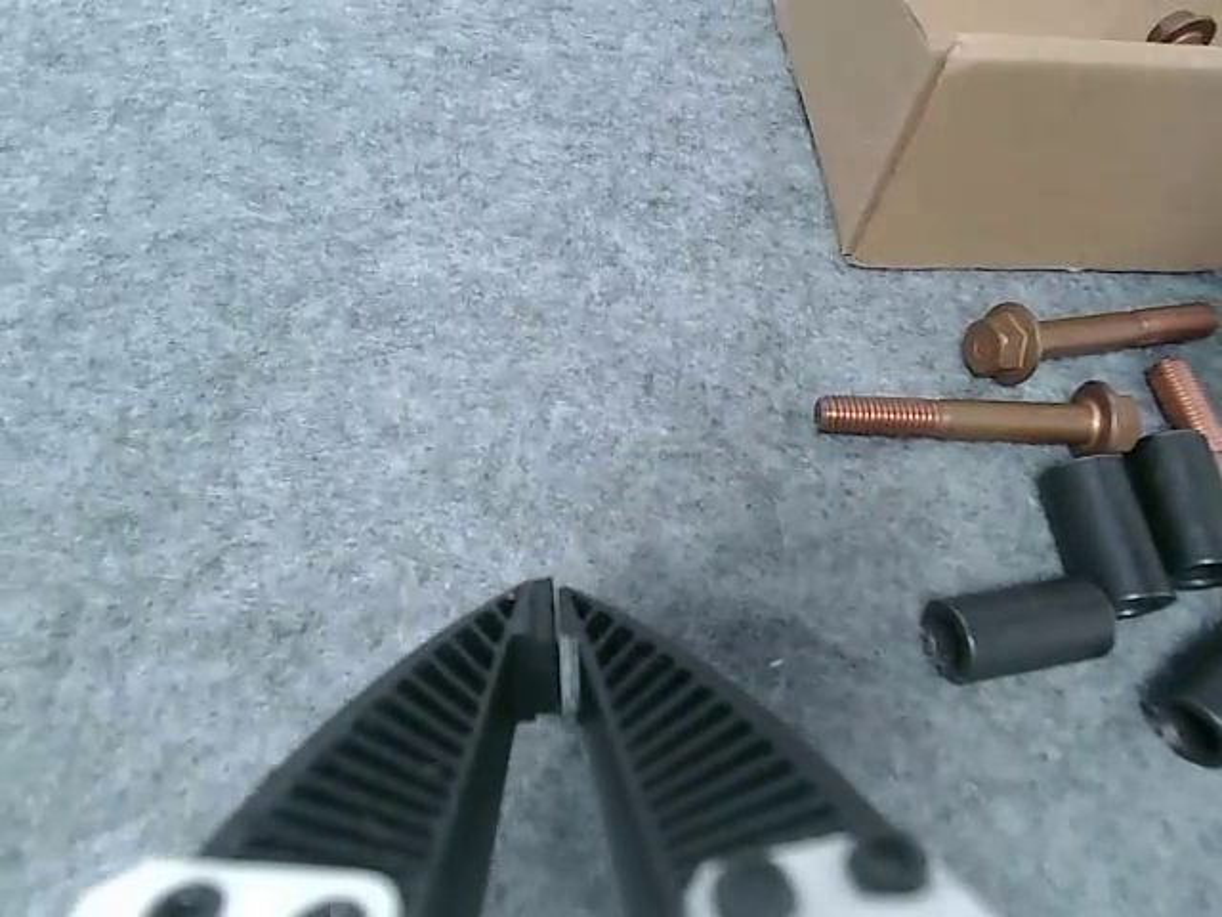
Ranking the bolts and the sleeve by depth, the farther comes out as the bolts.
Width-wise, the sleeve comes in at 1.8 centimetres.
